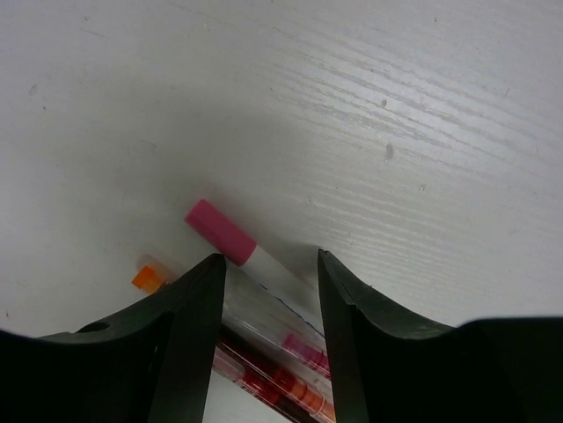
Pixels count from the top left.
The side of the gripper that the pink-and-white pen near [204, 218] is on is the left.
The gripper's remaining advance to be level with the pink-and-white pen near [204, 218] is 1 cm.
